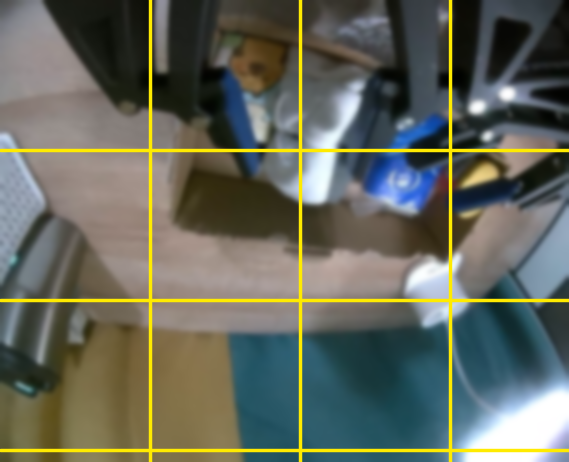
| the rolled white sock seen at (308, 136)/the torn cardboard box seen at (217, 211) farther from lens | the torn cardboard box |
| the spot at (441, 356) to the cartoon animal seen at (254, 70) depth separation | 0.313 meters |
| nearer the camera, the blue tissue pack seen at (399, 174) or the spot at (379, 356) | the blue tissue pack seen at (399, 174) |
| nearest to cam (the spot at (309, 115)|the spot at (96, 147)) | the spot at (309, 115) |
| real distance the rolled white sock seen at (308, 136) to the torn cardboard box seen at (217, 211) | 0.078 meters |
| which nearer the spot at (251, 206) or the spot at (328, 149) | the spot at (328, 149) |
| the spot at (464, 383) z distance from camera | 0.235 meters |
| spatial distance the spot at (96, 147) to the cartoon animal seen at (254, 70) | 0.146 meters |
